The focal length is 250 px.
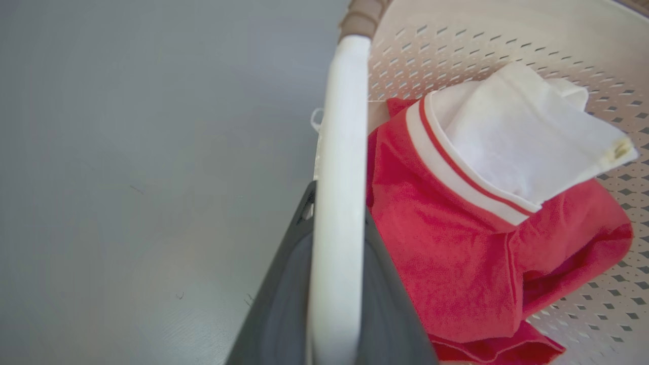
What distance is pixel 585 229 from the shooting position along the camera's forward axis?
0.130 meters
